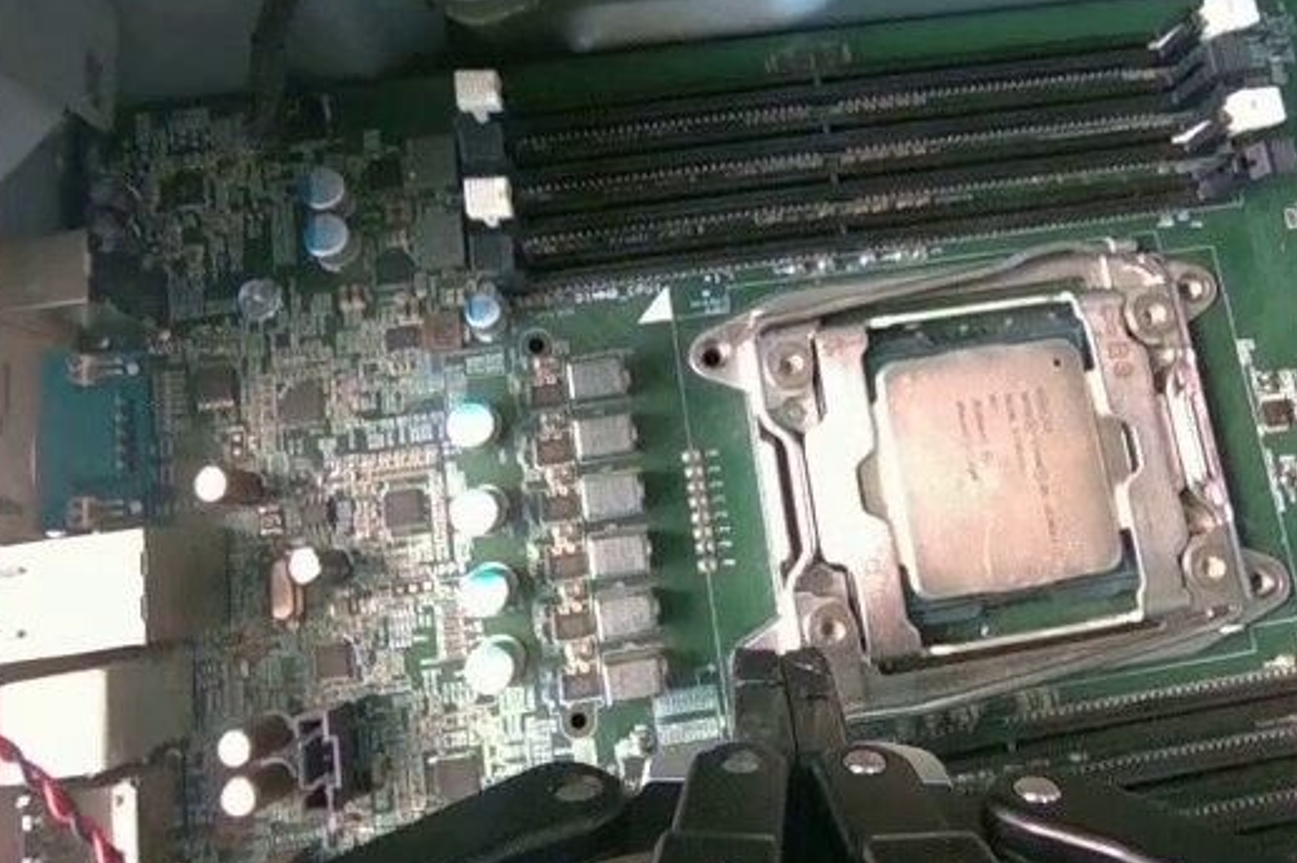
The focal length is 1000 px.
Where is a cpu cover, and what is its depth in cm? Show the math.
Position in the image: (1157, 447)
Edge pixels: (763, 523), (1208, 424)
Size in pixels = √((1208 − 763)² + (523 − 424)²) = 456 px
Physical size ≈ 8.3 cm
Distance = focal length × physical size ÷ size in pixels = 1000 × 8.3 ÷ 456 = 18.2 cm
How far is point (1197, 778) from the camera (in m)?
0.169
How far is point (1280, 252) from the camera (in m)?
0.196
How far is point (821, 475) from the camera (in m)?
0.175
